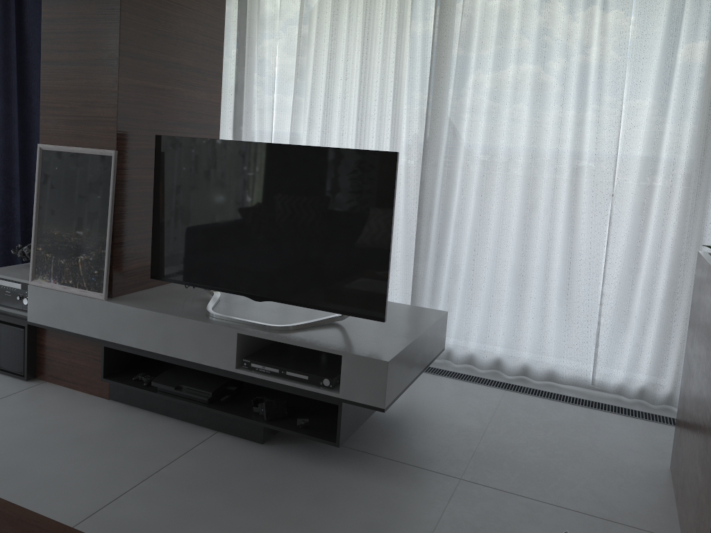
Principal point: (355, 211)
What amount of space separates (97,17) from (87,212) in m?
0.91

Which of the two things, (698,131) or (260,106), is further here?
(260,106)

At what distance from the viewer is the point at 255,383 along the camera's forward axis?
8.39 feet

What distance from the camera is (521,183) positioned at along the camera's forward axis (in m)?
3.60

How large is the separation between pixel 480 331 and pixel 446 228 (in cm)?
66

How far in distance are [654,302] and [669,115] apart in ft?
3.33

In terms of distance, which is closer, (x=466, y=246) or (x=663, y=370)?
(x=663, y=370)

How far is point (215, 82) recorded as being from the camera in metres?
3.47

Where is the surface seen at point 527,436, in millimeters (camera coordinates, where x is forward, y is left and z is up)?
(2889, -809, -1061)

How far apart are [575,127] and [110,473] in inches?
111

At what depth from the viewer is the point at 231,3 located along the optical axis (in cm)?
432

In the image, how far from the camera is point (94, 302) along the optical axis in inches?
114

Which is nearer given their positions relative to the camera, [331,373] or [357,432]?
[331,373]

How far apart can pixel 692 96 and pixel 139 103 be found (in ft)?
9.27

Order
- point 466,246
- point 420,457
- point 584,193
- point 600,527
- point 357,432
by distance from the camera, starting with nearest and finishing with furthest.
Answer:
point 600,527 → point 420,457 → point 357,432 → point 584,193 → point 466,246

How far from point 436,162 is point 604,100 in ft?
3.32

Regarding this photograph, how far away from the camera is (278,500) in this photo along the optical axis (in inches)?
87.9

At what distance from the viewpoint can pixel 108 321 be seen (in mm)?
2858

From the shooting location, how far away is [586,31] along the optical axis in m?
3.33

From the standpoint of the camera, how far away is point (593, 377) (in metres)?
3.48

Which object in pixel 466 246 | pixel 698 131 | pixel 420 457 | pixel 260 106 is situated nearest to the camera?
pixel 420 457

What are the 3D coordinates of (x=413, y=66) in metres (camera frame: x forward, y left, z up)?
(3.80, -0.36, 0.90)

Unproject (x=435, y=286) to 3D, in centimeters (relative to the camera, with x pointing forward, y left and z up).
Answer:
(379, -49, -46)
